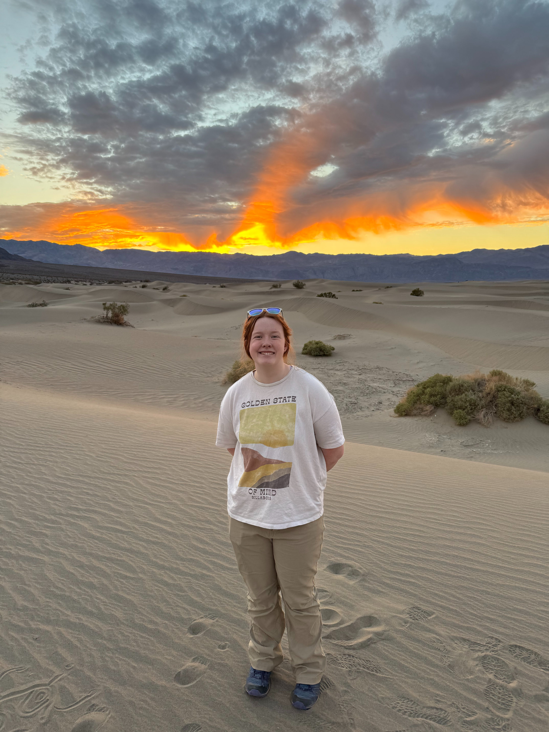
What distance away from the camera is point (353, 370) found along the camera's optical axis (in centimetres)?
1474

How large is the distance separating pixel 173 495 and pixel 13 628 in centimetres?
212

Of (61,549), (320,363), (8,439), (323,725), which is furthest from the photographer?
(320,363)

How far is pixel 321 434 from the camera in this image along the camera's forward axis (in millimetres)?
2258

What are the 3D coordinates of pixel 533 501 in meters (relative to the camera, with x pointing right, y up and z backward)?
(3.07, -1.61, -5.30)

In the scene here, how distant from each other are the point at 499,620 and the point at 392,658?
35.0 inches

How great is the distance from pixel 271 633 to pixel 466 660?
1293 mm

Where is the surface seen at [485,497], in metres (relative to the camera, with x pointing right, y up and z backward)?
(2.53, -1.58, -5.35)

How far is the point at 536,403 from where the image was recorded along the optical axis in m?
9.28

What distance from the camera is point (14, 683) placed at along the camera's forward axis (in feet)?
8.31

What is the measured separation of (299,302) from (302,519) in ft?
99.8

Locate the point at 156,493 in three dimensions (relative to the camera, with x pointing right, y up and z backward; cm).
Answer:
(-131, -141, -494)

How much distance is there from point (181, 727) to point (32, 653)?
108 centimetres

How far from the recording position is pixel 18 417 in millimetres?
7461

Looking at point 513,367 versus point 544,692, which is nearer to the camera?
point 544,692

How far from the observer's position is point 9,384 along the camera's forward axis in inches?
437

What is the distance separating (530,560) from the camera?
388 centimetres

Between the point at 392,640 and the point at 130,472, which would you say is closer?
the point at 392,640

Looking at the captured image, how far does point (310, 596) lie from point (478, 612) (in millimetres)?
1643

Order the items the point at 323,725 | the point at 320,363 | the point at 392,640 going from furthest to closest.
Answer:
the point at 320,363
the point at 392,640
the point at 323,725

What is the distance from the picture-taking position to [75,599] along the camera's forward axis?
322cm

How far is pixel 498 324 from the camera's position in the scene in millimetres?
22609
